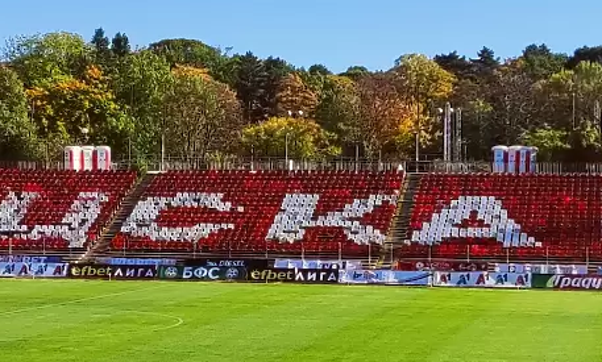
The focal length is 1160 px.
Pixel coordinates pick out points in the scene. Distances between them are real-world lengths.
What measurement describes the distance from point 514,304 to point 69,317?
19.5m

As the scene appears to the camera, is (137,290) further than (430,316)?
Yes

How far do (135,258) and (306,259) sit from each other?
1125 cm

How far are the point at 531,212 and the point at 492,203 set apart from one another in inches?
113

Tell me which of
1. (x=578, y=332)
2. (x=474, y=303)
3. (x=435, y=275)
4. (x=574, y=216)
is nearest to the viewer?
(x=578, y=332)

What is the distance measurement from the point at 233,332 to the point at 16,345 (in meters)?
7.45

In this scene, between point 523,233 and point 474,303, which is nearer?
point 474,303

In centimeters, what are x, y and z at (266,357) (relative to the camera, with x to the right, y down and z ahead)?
(-96, 494, 3230)

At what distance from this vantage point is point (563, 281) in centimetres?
6194

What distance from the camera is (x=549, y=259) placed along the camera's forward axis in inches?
2752

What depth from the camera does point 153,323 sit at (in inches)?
1607

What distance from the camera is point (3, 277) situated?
66.4 m

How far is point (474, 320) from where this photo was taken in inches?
1691

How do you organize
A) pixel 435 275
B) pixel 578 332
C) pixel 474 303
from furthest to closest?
pixel 435 275, pixel 474 303, pixel 578 332

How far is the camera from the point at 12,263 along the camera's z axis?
223 feet

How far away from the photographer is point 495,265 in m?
66.2

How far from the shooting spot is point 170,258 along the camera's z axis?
71.9 metres

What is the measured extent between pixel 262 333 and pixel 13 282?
2829cm

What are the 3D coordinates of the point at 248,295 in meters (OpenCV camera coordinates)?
(-2.49, 5.40, 54.35)

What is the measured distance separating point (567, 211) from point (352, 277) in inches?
761

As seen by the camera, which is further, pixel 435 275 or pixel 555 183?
pixel 555 183

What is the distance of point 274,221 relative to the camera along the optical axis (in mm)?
77539

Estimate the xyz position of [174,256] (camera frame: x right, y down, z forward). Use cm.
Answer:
(-805, 478, 7326)
